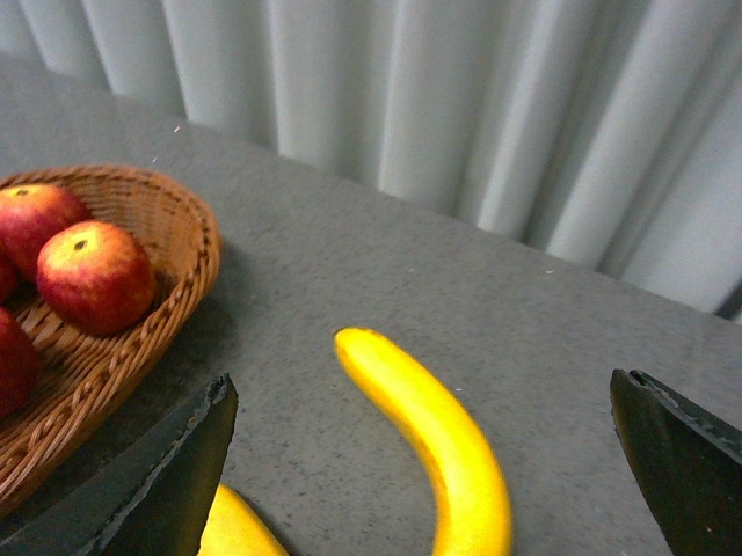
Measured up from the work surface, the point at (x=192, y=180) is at 0.00 meters.
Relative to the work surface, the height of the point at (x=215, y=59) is 0.10 meters.
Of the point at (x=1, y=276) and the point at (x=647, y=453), the point at (x=1, y=276) is lower.
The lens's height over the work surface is 0.27 meters.
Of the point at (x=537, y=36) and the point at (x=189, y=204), the point at (x=537, y=36) is higher.
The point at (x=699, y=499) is 0.20 meters above the work surface.
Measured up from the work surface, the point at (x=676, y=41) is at 0.20 meters.
